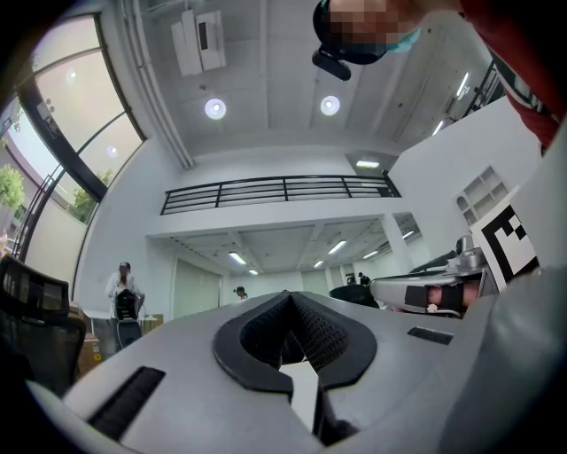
**How much is the distance from the surface at (385, 251) to the surface at (401, 152), in m? No need to be exact. Leave out the unit.**
4.6

**How much is the distance from the surface at (265, 259) to the surface at (246, 222), in m? No need to be exact. Leave out the unit.**
2.8

**How much is the distance from the surface at (271, 232) to the surface at (247, 222), in m? No need to be exact. Leave out the unit.**
0.9

**Give me the range from the camera to the surface at (271, 232). Give it in m. No need to be exact. Leave out the unit.**
3.0

